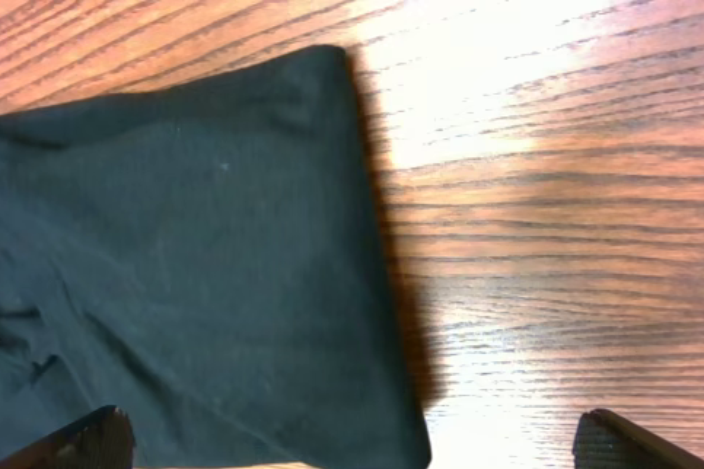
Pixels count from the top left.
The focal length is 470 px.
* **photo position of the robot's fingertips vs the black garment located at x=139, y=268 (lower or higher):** Lower.
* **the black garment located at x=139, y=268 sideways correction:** 100 millimetres left.
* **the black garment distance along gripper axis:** 125 millimetres.
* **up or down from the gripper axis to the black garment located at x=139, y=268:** Down.
